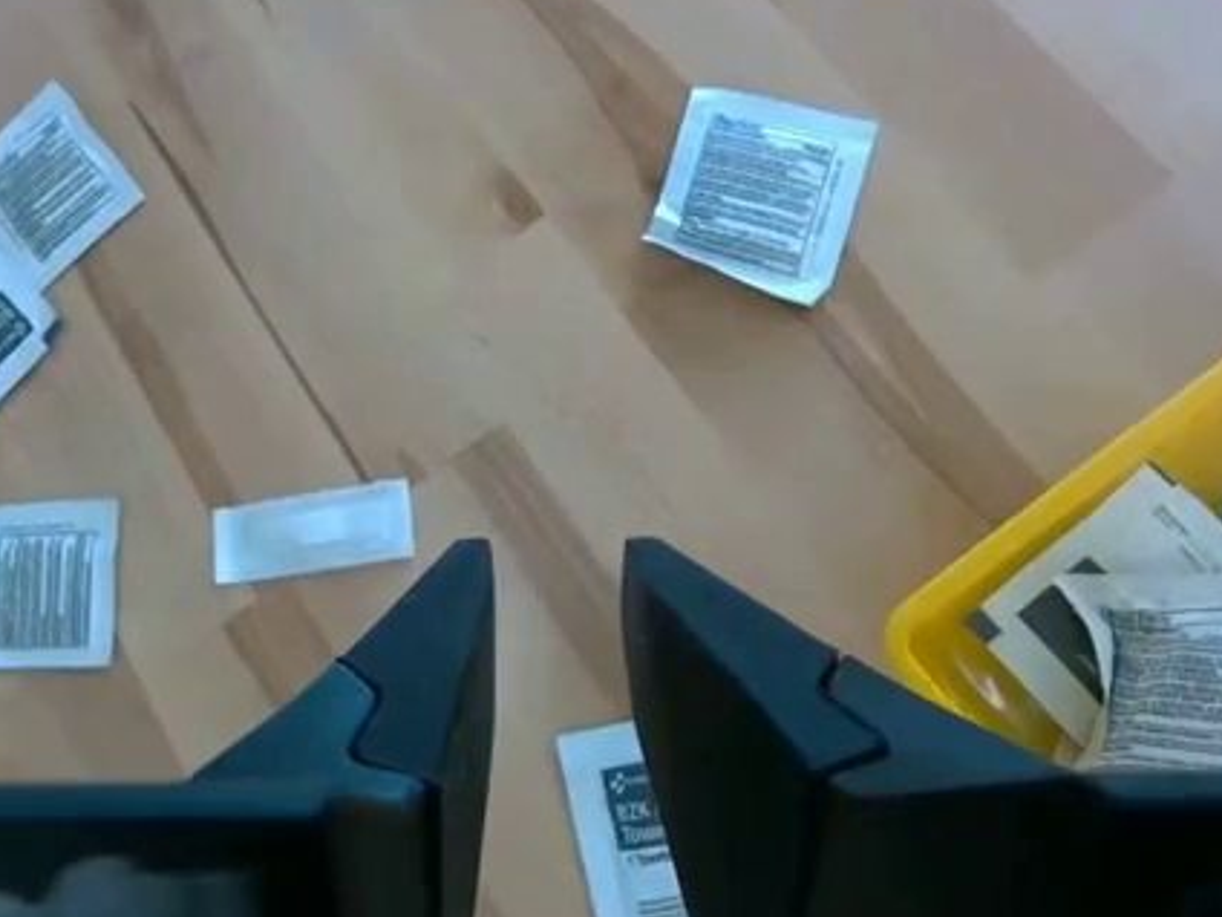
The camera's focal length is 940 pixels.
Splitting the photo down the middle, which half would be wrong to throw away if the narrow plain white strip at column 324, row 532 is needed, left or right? left
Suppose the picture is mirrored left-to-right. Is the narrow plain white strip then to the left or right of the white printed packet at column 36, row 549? left
